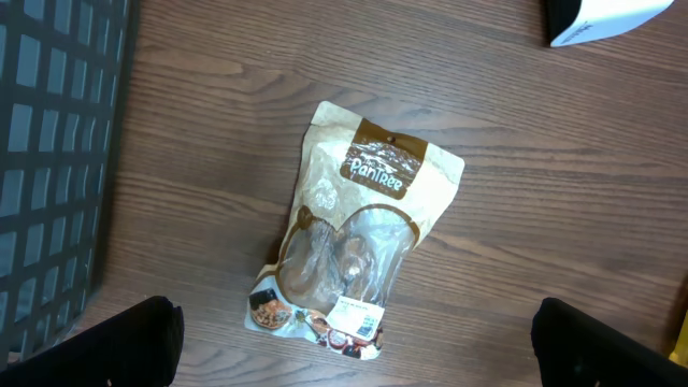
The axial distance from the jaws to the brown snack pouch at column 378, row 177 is 9 inches.
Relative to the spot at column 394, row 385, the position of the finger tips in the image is higher.
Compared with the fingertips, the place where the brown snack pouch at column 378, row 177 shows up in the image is higher.
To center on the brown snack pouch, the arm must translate right.
